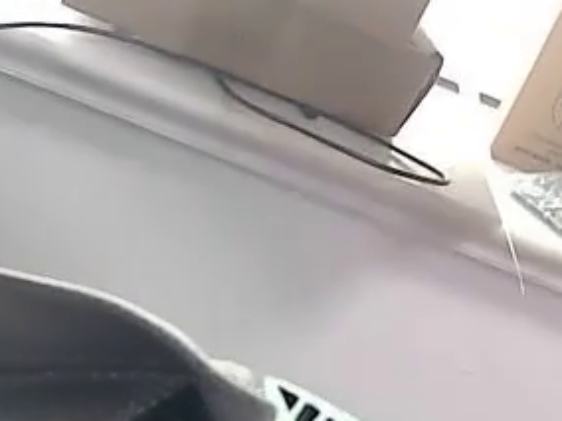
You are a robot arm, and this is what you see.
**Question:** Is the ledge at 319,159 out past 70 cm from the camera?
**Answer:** No

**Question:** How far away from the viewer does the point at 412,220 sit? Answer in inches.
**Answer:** About 19.4 in

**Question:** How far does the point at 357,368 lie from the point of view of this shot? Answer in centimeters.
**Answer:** About 54.1 cm

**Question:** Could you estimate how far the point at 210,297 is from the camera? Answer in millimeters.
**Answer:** About 532 mm

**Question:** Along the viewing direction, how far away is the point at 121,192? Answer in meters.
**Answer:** About 0.507 m

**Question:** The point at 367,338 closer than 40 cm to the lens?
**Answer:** No

